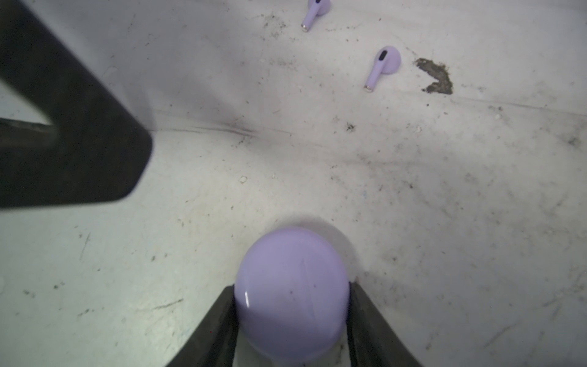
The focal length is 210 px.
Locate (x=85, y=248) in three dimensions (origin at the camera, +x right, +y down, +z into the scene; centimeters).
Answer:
(-10.6, 3.4, 10.7)

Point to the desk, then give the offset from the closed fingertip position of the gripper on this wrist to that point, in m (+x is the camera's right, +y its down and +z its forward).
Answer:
(445, 222), offset (0.086, -0.027, 0.018)

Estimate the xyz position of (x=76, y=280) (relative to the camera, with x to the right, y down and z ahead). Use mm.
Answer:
(-106, 48, 102)

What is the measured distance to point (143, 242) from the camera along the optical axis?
0.353ft

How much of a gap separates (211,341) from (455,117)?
0.17 metres

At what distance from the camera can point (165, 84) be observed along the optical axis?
5.47 inches

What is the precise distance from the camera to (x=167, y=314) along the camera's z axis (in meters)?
0.10

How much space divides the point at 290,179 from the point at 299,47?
0.311ft

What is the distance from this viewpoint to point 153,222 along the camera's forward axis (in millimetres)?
111

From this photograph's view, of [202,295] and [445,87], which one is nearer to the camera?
[202,295]

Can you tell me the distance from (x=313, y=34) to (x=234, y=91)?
0.243 feet

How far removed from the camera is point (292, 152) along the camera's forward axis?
0.12 metres

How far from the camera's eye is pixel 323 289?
0.08 m

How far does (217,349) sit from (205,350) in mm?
11

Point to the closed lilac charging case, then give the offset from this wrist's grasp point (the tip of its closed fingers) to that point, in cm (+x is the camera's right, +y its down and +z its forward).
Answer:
(292,295), offset (0.2, -0.6, -1.2)

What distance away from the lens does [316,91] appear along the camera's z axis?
138 mm

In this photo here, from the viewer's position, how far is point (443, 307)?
100 millimetres

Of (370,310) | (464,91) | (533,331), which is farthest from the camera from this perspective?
(464,91)

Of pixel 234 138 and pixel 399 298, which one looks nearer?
pixel 399 298
